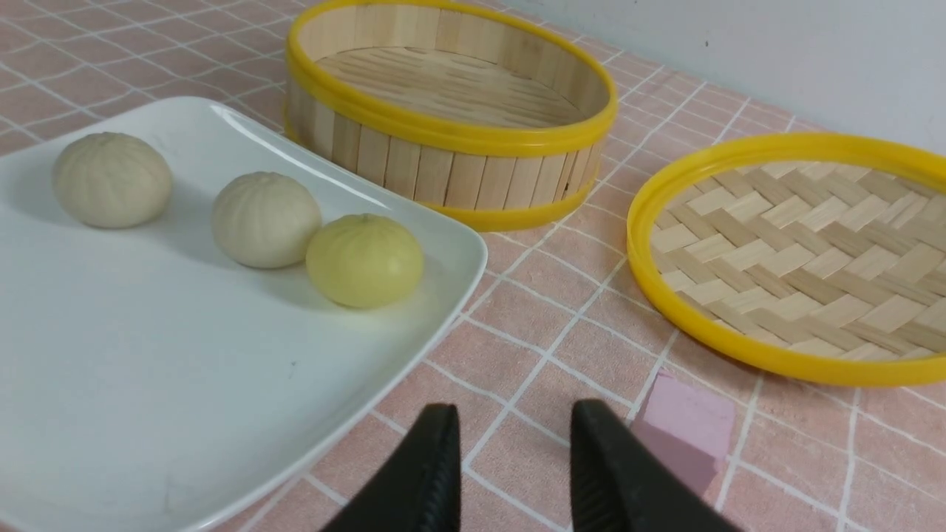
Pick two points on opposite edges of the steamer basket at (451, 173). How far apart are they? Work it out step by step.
Physical size: about 21.9 cm
Edge pixels: (290, 31), (597, 167)
Apparent size = sqrt((597 - 290)^2 + (167 - 31)^2) = 336 px
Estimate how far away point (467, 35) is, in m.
0.549
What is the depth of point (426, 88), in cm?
50.3
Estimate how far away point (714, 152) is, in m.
0.472
